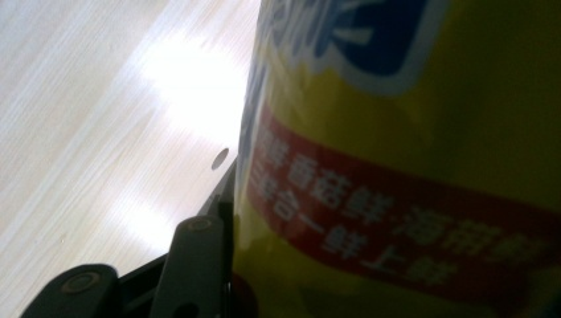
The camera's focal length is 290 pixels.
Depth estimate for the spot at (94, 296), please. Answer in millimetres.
62
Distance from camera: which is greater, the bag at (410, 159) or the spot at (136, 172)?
spot at (136, 172)
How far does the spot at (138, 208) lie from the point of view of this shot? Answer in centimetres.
34.5
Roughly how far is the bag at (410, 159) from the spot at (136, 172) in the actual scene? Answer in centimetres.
31.0
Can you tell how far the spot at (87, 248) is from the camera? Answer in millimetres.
298
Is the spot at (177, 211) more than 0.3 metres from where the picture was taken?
yes
